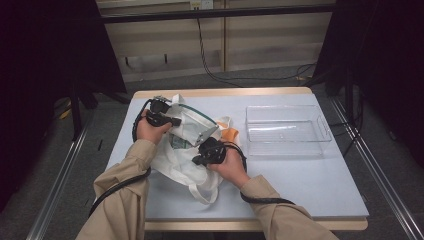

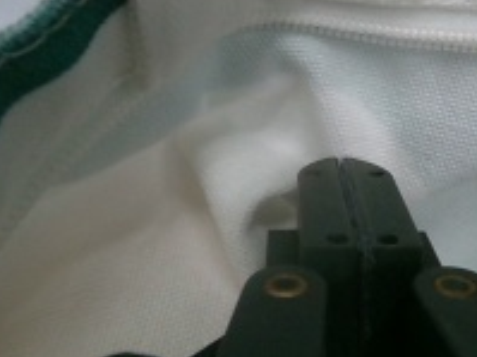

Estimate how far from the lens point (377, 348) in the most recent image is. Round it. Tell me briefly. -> Roughly 3 inches from the viewpoint.
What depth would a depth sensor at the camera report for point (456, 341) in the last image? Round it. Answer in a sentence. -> The camera is 2 inches from point (456, 341) in the last image.
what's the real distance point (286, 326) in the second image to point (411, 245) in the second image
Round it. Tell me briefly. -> ~1 inch
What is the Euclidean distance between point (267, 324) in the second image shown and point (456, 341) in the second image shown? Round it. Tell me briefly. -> 1 inch or so.
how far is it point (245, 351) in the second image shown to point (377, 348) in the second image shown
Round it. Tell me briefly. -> Around 1 inch, point to point.
